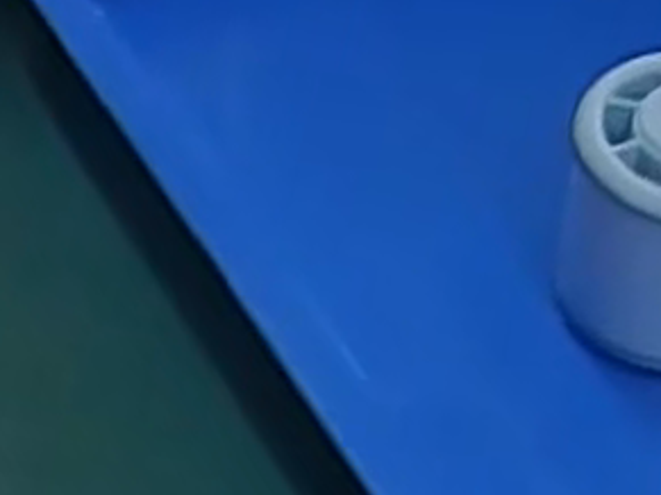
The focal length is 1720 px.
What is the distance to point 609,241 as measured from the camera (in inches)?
16.27

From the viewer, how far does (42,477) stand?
0.402m

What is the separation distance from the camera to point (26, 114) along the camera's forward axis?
18.77 inches

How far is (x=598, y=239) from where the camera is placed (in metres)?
0.415

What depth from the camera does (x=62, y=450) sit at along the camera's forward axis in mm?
404

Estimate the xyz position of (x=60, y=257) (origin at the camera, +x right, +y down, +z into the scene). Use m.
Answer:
(-0.070, 0.003, 0.443)

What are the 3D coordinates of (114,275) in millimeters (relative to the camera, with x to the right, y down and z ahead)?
(-54, 7, 431)

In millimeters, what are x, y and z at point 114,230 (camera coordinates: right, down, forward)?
(-55, -4, 440)

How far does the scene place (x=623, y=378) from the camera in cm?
43.9

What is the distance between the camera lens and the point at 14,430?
1.359 feet

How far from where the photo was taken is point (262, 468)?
38.0 cm

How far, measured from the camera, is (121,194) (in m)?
0.441
